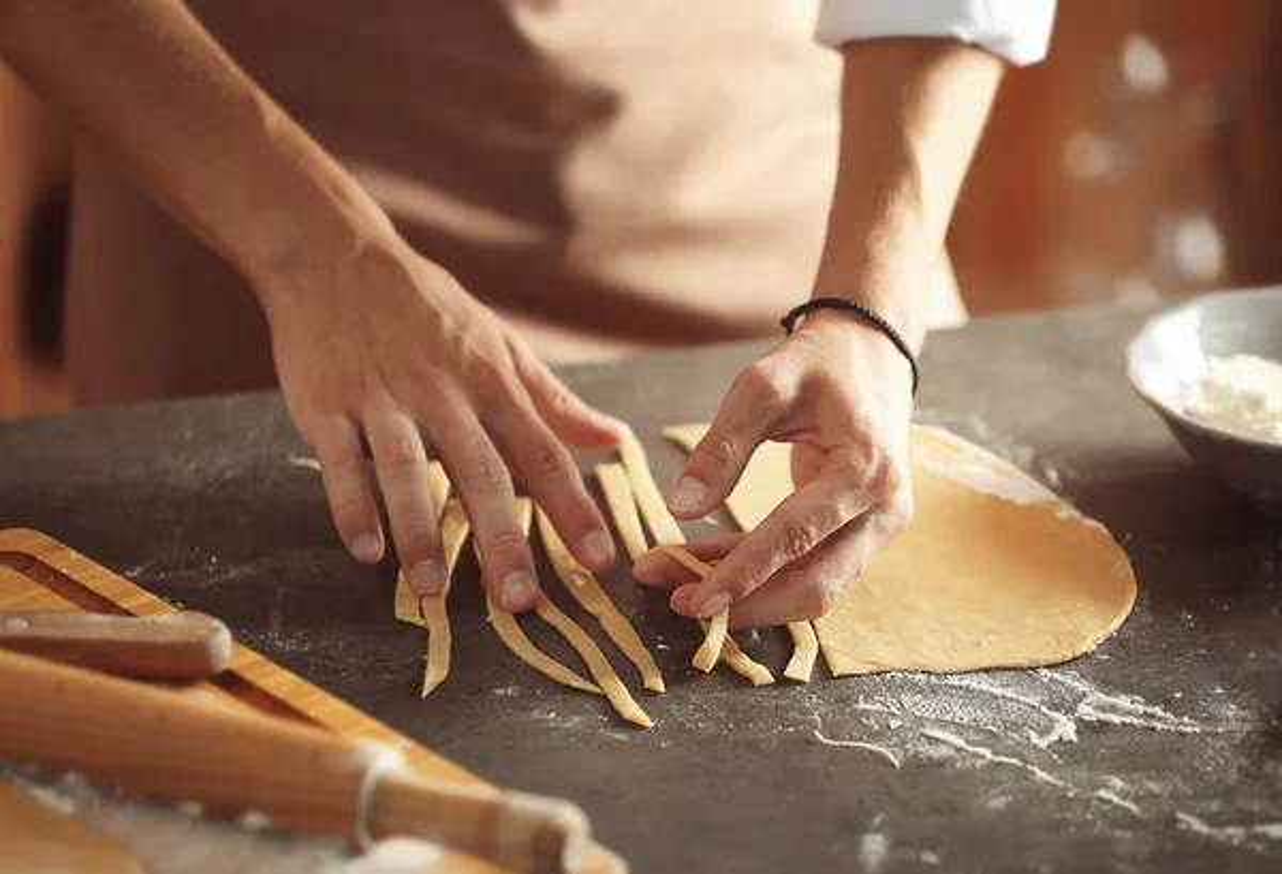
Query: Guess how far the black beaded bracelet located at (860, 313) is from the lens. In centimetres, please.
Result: approximately 108.3 centimetres
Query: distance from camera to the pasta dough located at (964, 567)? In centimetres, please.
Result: approximately 105.6 centimetres
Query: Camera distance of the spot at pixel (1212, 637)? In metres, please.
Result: approximately 0.998 metres
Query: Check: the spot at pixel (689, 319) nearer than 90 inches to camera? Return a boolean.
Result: true
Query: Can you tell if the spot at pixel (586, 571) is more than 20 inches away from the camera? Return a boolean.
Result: true
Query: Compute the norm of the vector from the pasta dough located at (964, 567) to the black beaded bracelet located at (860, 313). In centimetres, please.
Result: approximately 12.2 centimetres
